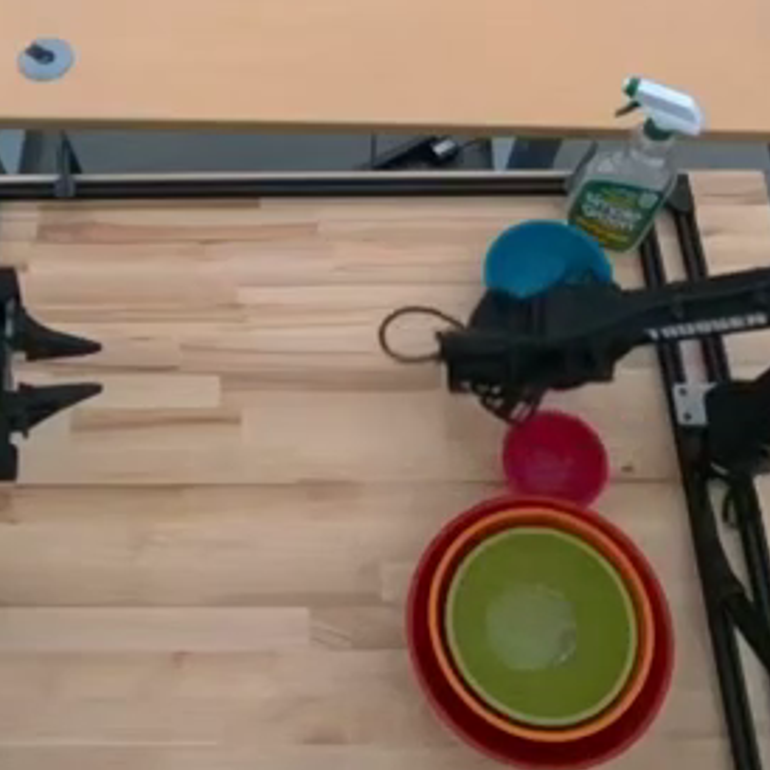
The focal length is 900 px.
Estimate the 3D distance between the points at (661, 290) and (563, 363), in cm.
9.8
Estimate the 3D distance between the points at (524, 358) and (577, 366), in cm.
5.5
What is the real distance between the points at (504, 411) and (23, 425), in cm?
48.0
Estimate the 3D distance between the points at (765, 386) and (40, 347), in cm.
68.1
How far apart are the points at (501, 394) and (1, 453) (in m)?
0.50
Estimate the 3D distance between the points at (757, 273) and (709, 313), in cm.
4.6
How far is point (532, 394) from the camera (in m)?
0.94
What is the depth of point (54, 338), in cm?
79.5
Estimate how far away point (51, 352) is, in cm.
81.8
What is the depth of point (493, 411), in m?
0.94
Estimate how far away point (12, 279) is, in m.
0.80
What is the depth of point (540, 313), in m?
0.77
